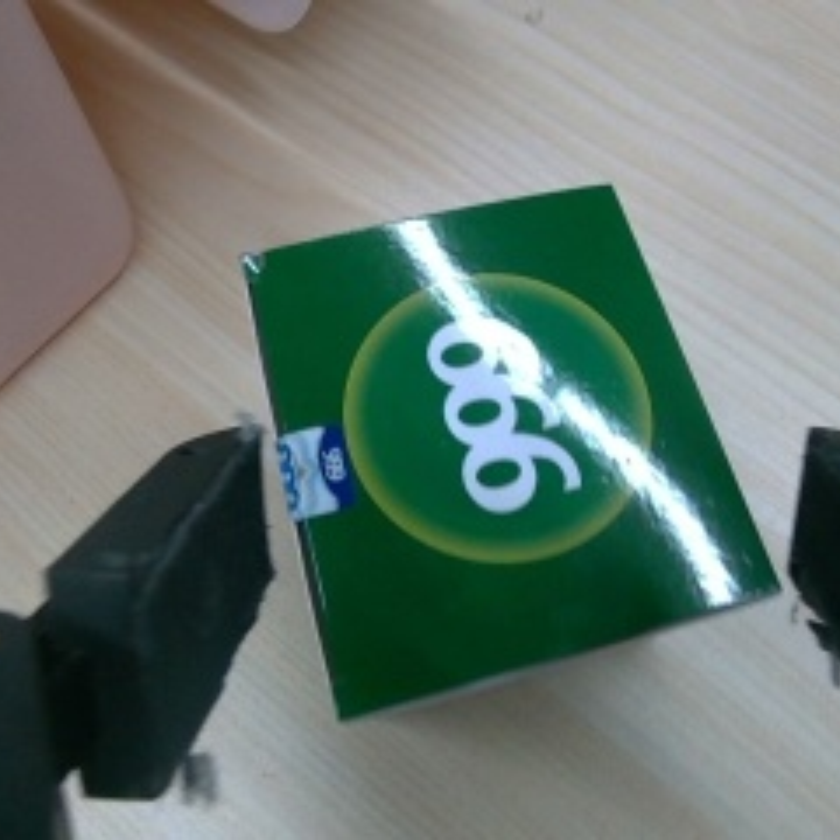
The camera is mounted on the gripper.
Width-wise, the green carton comes in at 7.4 cm.
The distance between the lens and the green carton is 12.7 cm.
